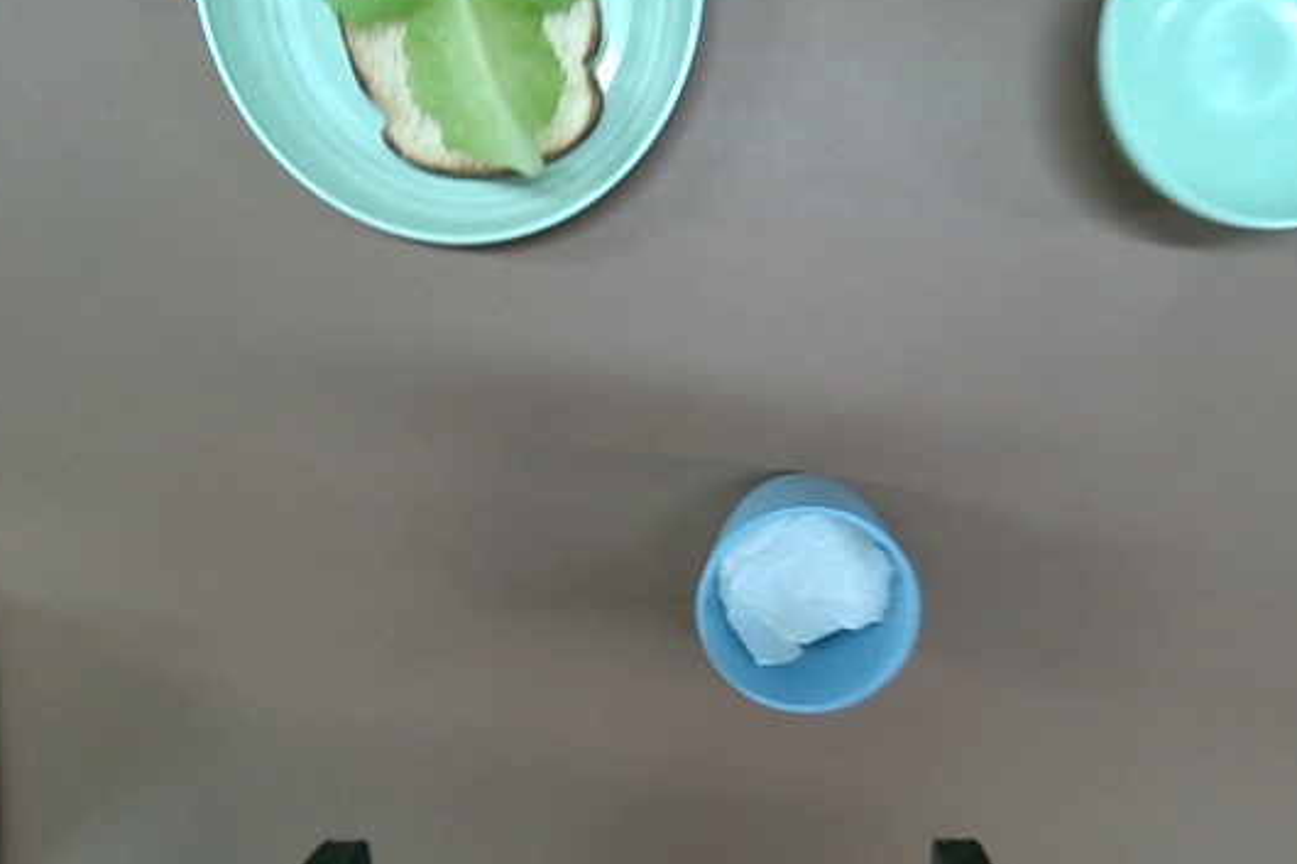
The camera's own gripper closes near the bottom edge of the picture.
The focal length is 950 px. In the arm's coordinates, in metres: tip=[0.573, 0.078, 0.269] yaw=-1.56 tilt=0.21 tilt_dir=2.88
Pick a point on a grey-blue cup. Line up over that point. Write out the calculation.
Grey-blue cup: at (811, 598)
Going straight down, the gripper lands at: (724, 466)
Gap right in the picture ≈ 0.037 m
Gap up in the picture ≈ -0.039 m
Picture right, in the arm's axes = (cos(yaw), sin(yaw)) = (cos(-1.56), sin(-1.56)) = (0.011, -1.000)
Picture up, in the arm's axes = (-sin(yaw), cos(yaw)) = (1.000, 0.011)
Move = gap right × picture right + gap up × picture up = 0.037 × (0.011, -1.000) + (-0.039) × (1.000, 0.011) = (-0.039, -0.037) m
Target = tip + move = (0.573, 0.078) + (-0.039, -0.037) = (0.534, 0.041) m
Length of the move = √((-0.039)² + (-0.037)²) = 0.054 m
Lined up to begin with (within 0.02 m)? 0.054 ≥ 0.02, so no
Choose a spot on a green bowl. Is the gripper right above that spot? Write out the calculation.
Green bowl: at (1295, 52)
Going straight down, the gripper lands at: (724, 466)
Gap right in the picture ≈ 0.224 m
Gap up in the picture ≈ 0.166 m
Picture right, in the arm's axes = (cos(yaw), sin(yaw)) = (cos(-1.56), sin(-1.56)) = (0.011, -1.000)
Picture up, in the arm's axes = (-sin(yaw), cos(yaw)) = (1.000, 0.011)
Move = gap right × picture right + gap up × picture up = 0.224 × (0.011, -1.000) + 0.166 × (1.000, 0.011) = (0.168, -0.222) m
Target = tip + move = (0.573, 0.078) + (0.168, -0.222) = (0.741, -0.144) m
Length of the move = √(0.168² + (-0.222)²) = 0.278 m
Lined up (within 0.02 m)? 0.278 ≥ 0.02, so no
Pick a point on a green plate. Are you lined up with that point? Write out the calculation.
Green plate: at (245, 52)
Going straight down, the gripper lands at: (724, 466)
Gap right in the picture ≈ -0.189 m
Gap up in the picture ≈ 0.176 m
Picture right, in the arm's axes = (cos(yaw), sin(yaw)) = (cos(-1.56), sin(-1.56)) = (0.011, -1.000)
Picture up, in the arm's axes = (-sin(yaw), cos(yaw)) = (1.000, 0.011)
Move = gap right × picture right + gap up × picture up = -0.189 × (0.011, -1.000) + 0.176 × (1.000, 0.011) = (0.174, 0.191) m
Target = tip + move = (0.573, 0.078) + (0.174, 0.191) = (0.747, 0.269) m
Length of the move = √(0.174² + 0.191²) = 0.258 m
Lined up (within 0.02 m)? 0.258 ≥ 0.02, so no
